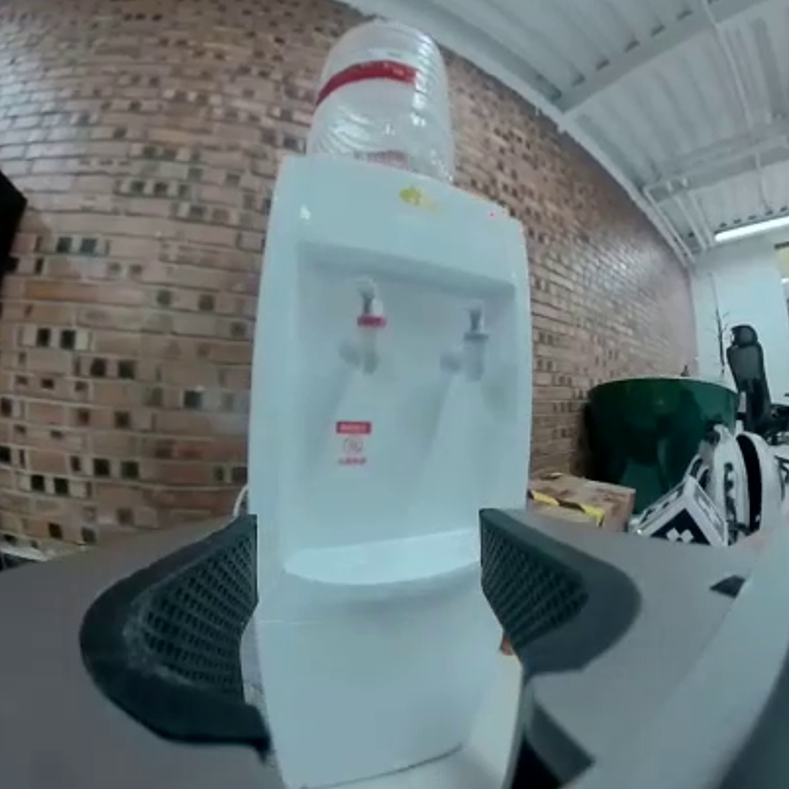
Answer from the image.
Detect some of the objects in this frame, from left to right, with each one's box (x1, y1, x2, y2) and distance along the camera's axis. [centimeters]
- white water dispenser: [249, 157, 532, 787], 28.9 cm
- cardboard box: [528, 473, 636, 532], 66.0 cm

